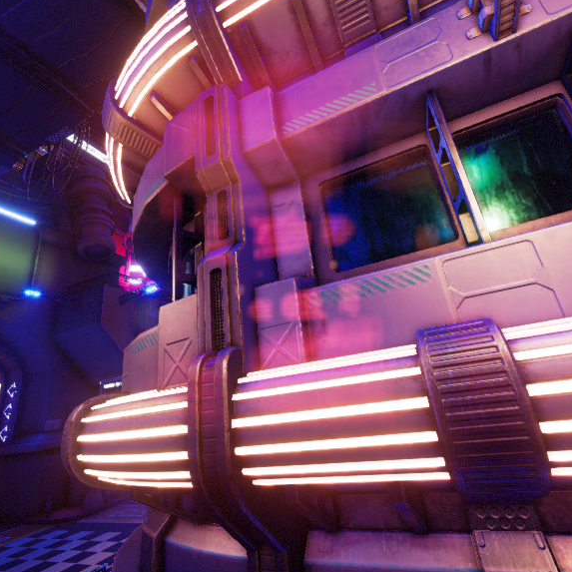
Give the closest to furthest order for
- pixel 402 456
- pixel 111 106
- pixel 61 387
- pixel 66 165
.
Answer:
1. pixel 402 456
2. pixel 111 106
3. pixel 66 165
4. pixel 61 387

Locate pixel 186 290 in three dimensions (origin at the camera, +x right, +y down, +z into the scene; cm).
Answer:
(-144, 6, 468)

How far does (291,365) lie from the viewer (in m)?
2.27

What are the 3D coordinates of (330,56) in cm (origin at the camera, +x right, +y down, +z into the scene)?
(57, -290, 392)

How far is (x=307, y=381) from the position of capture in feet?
6.61

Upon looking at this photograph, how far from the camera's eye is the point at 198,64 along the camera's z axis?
159 inches

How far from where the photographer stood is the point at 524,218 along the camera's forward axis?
9.17 feet

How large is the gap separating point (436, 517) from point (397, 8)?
5001mm

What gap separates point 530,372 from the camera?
60.1 inches

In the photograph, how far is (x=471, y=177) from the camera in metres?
3.08

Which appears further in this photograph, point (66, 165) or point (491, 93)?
point (66, 165)

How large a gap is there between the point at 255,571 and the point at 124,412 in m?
1.52

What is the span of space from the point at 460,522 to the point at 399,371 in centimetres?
143

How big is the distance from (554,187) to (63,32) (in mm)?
13338

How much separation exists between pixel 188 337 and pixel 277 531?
154 centimetres

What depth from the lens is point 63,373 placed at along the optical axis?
23.3m

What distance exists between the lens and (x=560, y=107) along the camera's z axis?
2.82 metres

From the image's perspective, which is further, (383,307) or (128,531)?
(128,531)

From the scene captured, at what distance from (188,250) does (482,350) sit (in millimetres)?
4095

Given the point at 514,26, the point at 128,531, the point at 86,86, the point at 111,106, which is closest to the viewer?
the point at 514,26

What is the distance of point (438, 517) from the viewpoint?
234 centimetres

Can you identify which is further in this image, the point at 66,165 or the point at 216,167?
the point at 66,165

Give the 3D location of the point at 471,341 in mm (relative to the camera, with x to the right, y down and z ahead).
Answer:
(953, 284, 1624)
